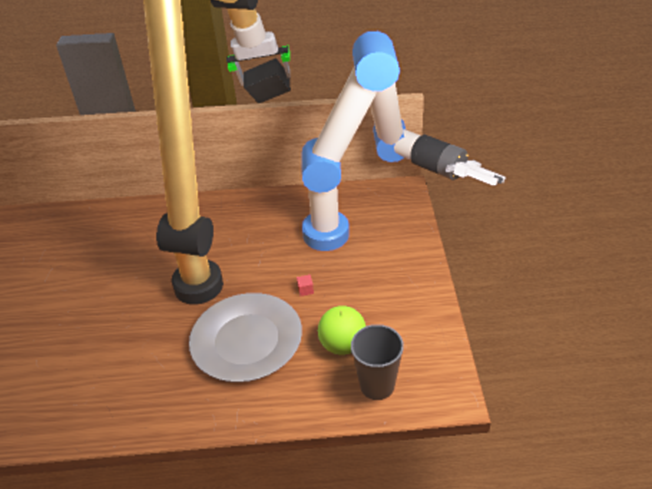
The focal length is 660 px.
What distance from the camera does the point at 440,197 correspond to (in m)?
2.450

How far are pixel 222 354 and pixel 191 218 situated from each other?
23.1 centimetres

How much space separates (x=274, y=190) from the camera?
4.710ft

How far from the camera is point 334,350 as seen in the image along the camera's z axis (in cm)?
107.1

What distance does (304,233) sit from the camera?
4.208 ft

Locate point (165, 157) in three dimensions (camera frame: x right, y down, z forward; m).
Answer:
(-0.252, -0.138, 1.050)

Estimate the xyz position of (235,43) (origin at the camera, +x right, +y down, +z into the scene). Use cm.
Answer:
(-18.2, -40.5, 133.1)

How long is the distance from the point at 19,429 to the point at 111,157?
2.163 feet

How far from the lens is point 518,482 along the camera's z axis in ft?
5.360

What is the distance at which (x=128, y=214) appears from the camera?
1402mm

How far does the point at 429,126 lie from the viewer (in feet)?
9.180

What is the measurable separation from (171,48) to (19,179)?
74.4 cm

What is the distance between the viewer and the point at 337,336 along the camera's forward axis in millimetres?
1056

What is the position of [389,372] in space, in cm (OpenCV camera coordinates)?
(9.3, 18.6, 97.7)

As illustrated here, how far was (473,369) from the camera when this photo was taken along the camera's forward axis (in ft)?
3.498
